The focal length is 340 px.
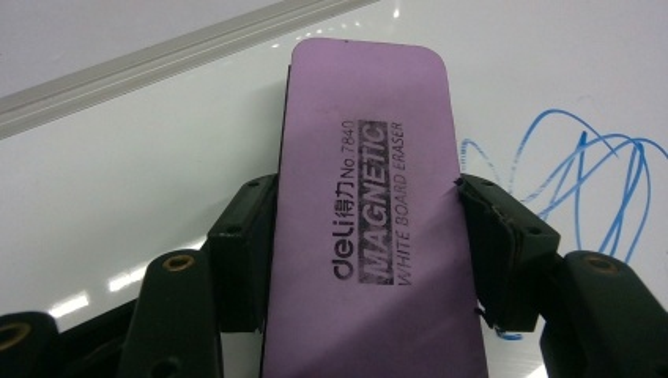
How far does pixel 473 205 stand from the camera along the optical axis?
0.261 feet

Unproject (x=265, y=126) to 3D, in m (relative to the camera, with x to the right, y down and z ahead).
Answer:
(-0.026, -0.024, 0.130)

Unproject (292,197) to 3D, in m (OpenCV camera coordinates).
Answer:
(-0.010, 0.002, 0.082)

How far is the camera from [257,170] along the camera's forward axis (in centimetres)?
12.3

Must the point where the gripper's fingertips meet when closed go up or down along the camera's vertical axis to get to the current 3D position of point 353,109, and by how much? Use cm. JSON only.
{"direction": "up", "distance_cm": 2.9}

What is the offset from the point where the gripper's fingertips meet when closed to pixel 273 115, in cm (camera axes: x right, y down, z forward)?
(-3.3, -3.6, 1.9)

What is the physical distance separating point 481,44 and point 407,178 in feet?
0.341

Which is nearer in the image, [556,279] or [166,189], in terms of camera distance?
[556,279]

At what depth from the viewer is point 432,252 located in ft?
0.260

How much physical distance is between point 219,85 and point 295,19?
47mm

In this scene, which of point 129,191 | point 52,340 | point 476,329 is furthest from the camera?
point 129,191

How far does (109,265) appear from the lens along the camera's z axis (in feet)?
0.351

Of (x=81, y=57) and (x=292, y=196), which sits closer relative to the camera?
(x=292, y=196)

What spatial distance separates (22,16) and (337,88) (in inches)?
6.48

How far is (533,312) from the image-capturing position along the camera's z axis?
0.069 m

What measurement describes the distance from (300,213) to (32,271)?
9.1cm

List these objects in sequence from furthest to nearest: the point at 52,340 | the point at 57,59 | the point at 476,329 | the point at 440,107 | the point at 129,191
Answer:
1. the point at 57,59
2. the point at 129,191
3. the point at 440,107
4. the point at 476,329
5. the point at 52,340

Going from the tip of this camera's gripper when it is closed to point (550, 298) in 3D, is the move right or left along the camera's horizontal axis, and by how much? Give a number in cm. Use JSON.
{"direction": "right", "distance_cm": 3.1}

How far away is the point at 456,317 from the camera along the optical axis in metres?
0.075

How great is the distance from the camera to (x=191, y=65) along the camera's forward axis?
139mm

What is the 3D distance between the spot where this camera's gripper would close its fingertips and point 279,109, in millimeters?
53

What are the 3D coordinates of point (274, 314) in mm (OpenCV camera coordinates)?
(-13, 27, 73)

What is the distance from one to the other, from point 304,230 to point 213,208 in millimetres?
50

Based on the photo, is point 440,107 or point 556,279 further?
point 440,107

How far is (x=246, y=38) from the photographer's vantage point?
145 mm

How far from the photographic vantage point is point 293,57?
9.9cm

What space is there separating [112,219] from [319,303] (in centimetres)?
8.2
